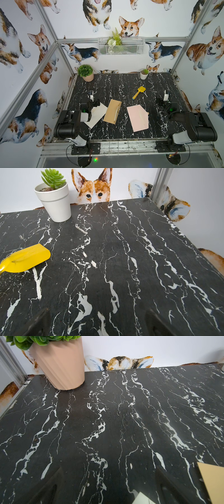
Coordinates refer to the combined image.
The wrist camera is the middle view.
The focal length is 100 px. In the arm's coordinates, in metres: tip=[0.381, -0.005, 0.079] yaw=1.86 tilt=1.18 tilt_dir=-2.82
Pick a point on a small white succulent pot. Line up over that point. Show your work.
Small white succulent pot: pixel (56, 204)
Going straight down, the gripper lands at: (101, 325)
Error right in the image ≈ -0.120 m
Error up in the image ≈ 0.254 m
Image right, in the arm's axes = (cos(yaw), sin(yaw)) = (cos(1.86), sin(1.86)) = (-0.285, 0.958)
Image up, in the arm's axes = (-sin(yaw), cos(yaw)) = (-0.958, -0.285)
Move = error right * image right + error up * image up = -0.120 * (-0.285, 0.958) + 0.254 * (-0.958, -0.285) = (-0.209, -0.187) m
New position = tip + move = (0.381, -0.005) + (-0.209, -0.187) = (0.172, -0.192) m
Length of the move = sqrt((-0.209)^2 + (-0.187)^2) = 0.280 m
Lined up to begin with (within 0.02 m)? 0.280 >= 0.02, so no
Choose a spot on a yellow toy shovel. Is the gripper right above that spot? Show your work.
Yellow toy shovel: pixel (23, 258)
Going straight down, the gripper lands at: (101, 325)
Error right in the image ≈ -0.159 m
Error up in the image ≈ 0.101 m
Image right, in the arm's axes = (cos(yaw), sin(yaw)) = (cos(1.86), sin(1.86)) = (-0.285, 0.958)
Image up, in the arm's axes = (-sin(yaw), cos(yaw)) = (-0.958, -0.285)
Move = error right * image right + error up * image up = -0.159 * (-0.285, 0.958) + 0.101 * (-0.958, -0.285) = (-0.051, -0.181) m
New position = tip + move = (0.381, -0.005) + (-0.051, -0.181) = (0.330, -0.186) m
Length of the move = sqrt((-0.051)^2 + (-0.181)^2) = 0.188 m
Lined up (within 0.02 m)? 0.188 >= 0.02, so no
